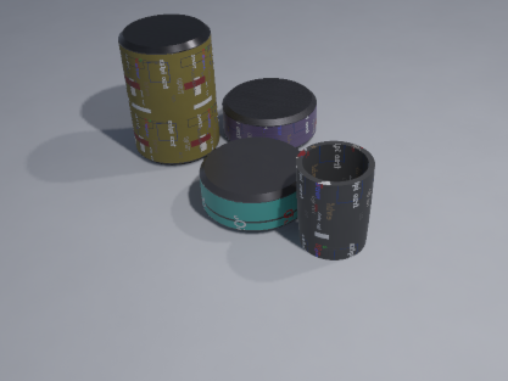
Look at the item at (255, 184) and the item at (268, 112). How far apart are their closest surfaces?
2 cm
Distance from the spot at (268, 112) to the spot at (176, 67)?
10 cm
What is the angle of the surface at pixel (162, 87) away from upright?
0 degrees
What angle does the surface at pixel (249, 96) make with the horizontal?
0 degrees
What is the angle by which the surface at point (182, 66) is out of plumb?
0 degrees
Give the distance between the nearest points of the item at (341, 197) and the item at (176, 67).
12 cm
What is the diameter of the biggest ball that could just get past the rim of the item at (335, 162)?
5 cm
